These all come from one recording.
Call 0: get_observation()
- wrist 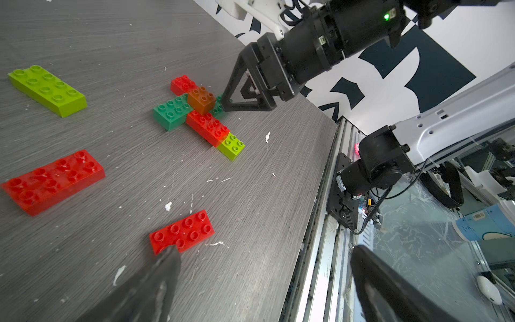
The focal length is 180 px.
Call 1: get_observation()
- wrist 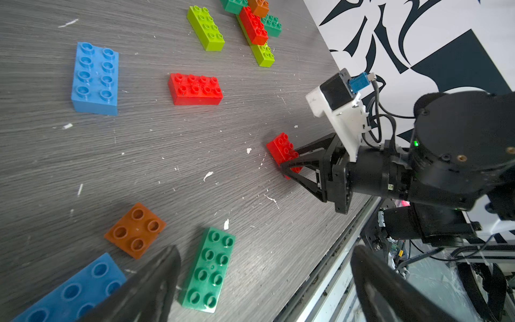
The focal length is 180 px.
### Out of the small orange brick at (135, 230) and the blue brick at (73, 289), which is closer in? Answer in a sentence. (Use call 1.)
The blue brick is nearer.

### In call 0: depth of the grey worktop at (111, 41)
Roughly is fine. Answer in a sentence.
The depth is 13 inches.

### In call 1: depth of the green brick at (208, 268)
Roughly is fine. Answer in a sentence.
The green brick at (208, 268) sits about 7 inches away.

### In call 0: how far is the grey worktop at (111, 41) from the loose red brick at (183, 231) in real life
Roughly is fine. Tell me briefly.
Estimated: 15 inches.

